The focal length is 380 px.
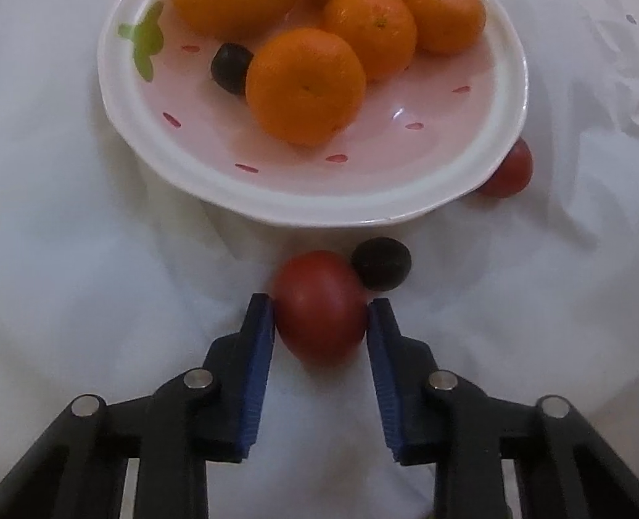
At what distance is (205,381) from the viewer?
8.1 centimetres

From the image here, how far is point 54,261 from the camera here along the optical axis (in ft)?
0.395

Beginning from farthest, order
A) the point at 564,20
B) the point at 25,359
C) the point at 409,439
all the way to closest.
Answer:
the point at 564,20 → the point at 25,359 → the point at 409,439

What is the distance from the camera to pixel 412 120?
15.9 cm

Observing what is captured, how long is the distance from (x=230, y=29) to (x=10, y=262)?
0.444ft

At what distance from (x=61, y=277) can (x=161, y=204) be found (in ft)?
0.163

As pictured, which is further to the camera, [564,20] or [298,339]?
[564,20]

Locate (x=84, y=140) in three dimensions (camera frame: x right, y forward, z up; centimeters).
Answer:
(-9.9, 13.2, 4.7)

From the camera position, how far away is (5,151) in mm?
119

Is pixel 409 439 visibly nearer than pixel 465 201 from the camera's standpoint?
Yes

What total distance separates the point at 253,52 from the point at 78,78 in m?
0.085

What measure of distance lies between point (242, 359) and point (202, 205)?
0.226 feet

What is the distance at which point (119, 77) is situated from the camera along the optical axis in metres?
0.127

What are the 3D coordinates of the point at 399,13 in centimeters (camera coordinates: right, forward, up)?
(3.4, 13.1, 10.0)

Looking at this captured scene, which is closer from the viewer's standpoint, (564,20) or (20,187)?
(20,187)

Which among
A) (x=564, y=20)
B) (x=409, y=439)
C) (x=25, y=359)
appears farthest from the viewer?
(x=564, y=20)

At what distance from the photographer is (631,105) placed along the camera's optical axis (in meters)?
0.173

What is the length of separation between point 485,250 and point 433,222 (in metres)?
0.027

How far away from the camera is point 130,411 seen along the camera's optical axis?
0.234 feet

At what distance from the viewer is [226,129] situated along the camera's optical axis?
0.482ft

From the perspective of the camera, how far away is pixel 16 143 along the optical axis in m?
0.122

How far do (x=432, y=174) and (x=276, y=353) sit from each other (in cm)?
8.7

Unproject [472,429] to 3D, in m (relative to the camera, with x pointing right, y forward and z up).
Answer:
(0.029, 0.065, -0.034)
